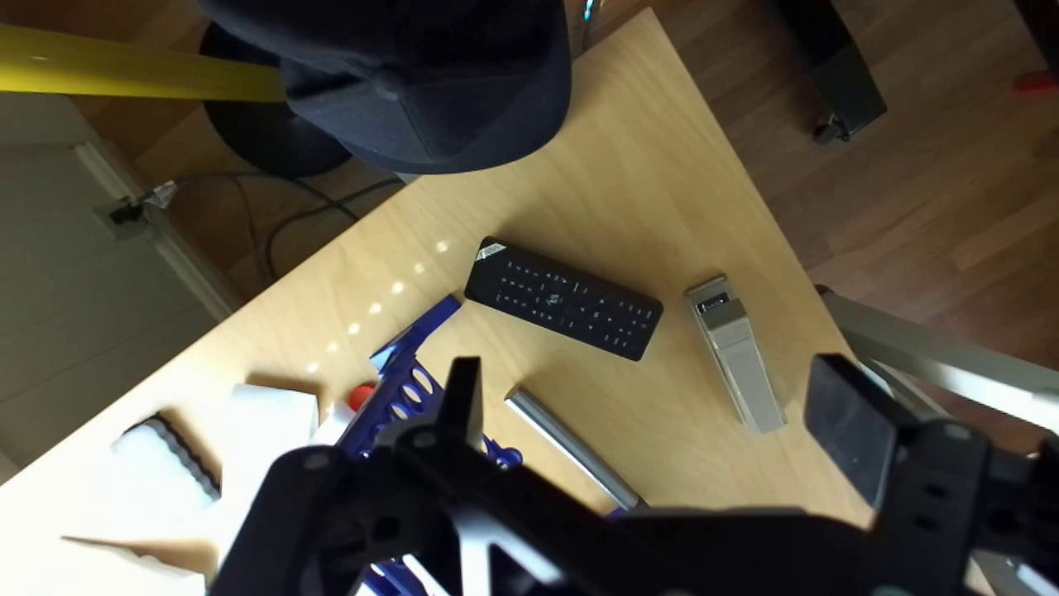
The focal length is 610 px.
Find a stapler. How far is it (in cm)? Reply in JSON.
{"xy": [735, 357], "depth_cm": 47.3}
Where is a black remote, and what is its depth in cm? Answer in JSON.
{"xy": [563, 298], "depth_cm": 49.4}
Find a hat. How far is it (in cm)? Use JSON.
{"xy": [447, 91], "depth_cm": 30.1}
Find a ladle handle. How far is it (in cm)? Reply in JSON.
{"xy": [570, 447], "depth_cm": 54.8}
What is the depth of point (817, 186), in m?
1.187
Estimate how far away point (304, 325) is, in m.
0.548
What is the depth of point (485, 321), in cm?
53.3
